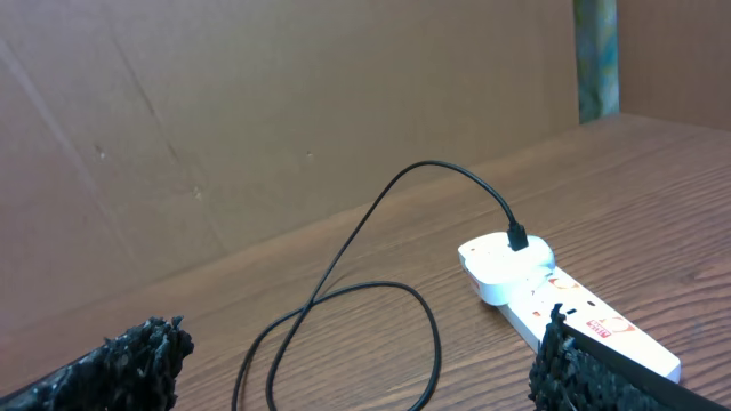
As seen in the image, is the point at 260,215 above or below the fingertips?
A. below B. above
B.

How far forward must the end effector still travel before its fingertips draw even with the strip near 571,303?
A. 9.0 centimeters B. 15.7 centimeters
B.

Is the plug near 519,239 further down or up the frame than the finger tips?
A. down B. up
B.

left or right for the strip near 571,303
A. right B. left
A.

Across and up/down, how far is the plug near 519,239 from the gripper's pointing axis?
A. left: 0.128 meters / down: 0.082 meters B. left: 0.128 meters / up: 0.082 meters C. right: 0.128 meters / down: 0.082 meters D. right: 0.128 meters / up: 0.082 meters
C.

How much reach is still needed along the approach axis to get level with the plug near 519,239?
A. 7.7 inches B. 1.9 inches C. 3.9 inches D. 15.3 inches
A.

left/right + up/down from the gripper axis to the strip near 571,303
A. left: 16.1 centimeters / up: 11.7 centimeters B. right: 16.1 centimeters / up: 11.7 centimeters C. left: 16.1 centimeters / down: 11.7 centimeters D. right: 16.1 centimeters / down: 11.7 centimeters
D.

